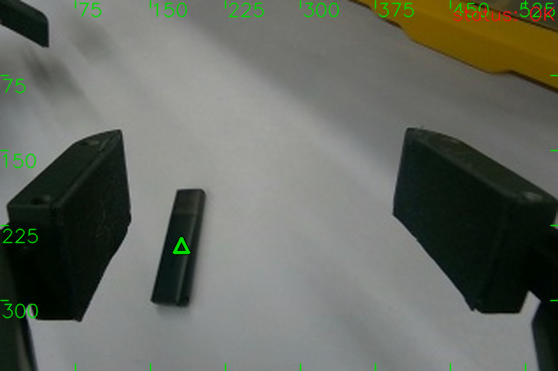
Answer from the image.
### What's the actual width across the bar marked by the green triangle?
16 mm

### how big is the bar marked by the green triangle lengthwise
59 mm

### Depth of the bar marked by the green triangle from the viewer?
189 mm

